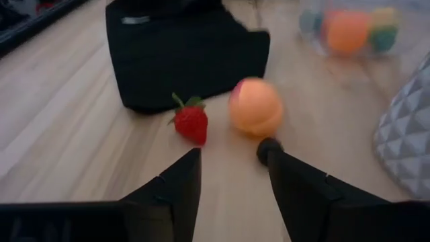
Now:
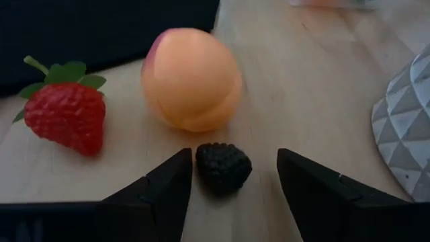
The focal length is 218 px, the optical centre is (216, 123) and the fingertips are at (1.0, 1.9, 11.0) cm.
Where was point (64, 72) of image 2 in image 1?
[193, 101]
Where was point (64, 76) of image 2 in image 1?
[192, 103]
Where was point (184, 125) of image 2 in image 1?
[251, 129]
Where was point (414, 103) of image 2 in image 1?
[404, 112]
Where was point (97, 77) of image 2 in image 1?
[203, 103]
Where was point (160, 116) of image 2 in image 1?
[239, 124]
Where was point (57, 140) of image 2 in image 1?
[187, 135]
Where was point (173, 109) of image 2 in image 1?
[247, 120]
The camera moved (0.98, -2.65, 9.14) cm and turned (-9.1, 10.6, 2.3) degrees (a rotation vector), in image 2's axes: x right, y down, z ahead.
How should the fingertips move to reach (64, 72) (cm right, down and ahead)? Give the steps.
In image 1: (193, 101)
Lens distortion: small
Corrected for the turn = (193, 101) rotated by (9.1, -10.6, -2.3) degrees = (148, 65)
Parallax in x = 148 - 64 = 84 px
Pixels from centre = 148 - 216 = -68 px
Depth = (focal length × move right - pixels from centre × move ahead) / parallax = (218 × 0.98 - (-68) × 9.14) / 84 = (213.64 - (-621.52)) / 84 = 835.16 / 84 = 9.9 cm
Right of the camera = (x - centre x) × depth / focal length = (64 - 216) × 9.9 / 218 = -6.9 cm
Down from the camera = (y - centre y) × depth / focal length = (72 - 123) × 9.9 / 218 = -2.3 cm
From the fingertips = (right, down, depth) - fingertips = (-6.9, -2.3, 9.9) - (1.0, 1.9, 11.0) = (-7.9, -4.2, -1.1) cm
Between the fingers? no
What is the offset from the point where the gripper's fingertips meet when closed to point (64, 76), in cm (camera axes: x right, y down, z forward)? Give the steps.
In image 1: (192, 103)
Lens distortion: small
Corrected for the turn = (192, 103) rotated by (9.1, -10.6, -2.3) degrees = (147, 68)
Parallax in x = 147 - 64 = 83 px
Pixels from centre = 147 - 216 = -69 px
Depth = (focal length × move right - pixels from centre × move ahead) / parallax = (218 × 0.98 - (-69) × 9.14) / 83 = (213.64 - (-630.66)) / 83 = 844.3 / 83 = 10.2 cm
Right of the camera = (x - centre x) × depth / focal length = (64 - 216) × 10.2 / 218 = -7.1 cm
Down from the camera = (y - centre y) × depth / focal length = (76 - 123) × 10.2 / 218 = -2.2 cm
From the fingertips = (right, down, depth) - fingertips = (-7.1, -2.2, 10.2) - (1.0, 1.9, 11.0) = (-8.1, -4.1, -0.8) cm
Between the fingers? no
